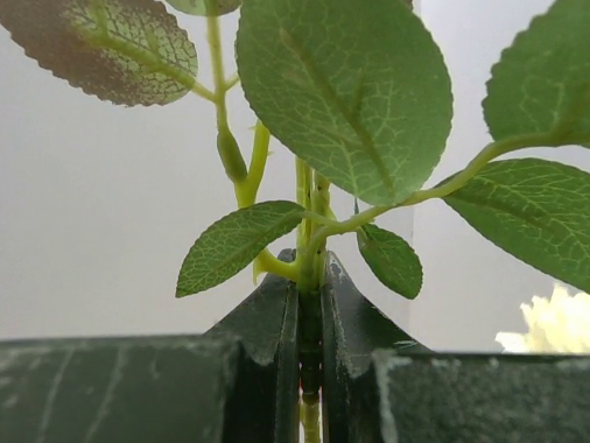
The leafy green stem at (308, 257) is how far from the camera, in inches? 4.4 inches
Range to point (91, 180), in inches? 16.6 inches
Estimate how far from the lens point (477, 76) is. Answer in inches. 19.2 inches
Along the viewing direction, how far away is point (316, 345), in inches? 4.1 inches
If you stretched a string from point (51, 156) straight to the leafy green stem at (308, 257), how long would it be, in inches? 14.4 inches
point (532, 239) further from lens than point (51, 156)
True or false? false
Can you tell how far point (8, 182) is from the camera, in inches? 15.4 inches
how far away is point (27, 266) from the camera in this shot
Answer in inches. 16.2 inches
